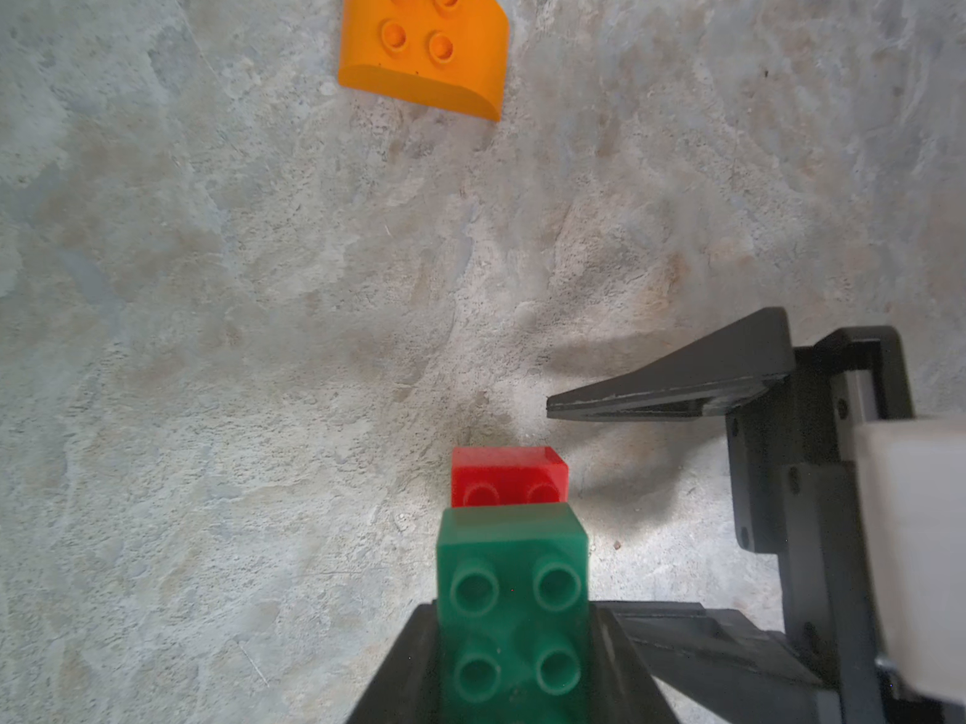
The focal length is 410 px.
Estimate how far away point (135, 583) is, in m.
0.17
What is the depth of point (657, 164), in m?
0.18
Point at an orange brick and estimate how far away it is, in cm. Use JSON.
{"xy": [421, 57], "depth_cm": 14.3}
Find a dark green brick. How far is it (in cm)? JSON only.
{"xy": [515, 614], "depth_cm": 7.8}
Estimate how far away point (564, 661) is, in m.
0.07
